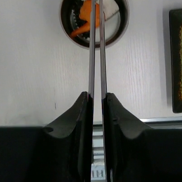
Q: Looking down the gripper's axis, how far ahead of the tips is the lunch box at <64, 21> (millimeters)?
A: Close to 189 mm.
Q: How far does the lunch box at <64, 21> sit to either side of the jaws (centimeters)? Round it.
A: Maybe 7 cm to the left.
